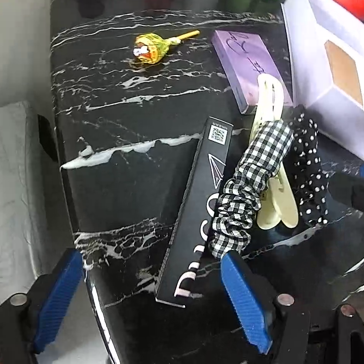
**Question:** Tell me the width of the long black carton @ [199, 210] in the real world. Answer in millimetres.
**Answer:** 19 mm.

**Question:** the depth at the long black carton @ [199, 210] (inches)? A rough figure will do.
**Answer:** 5 in.

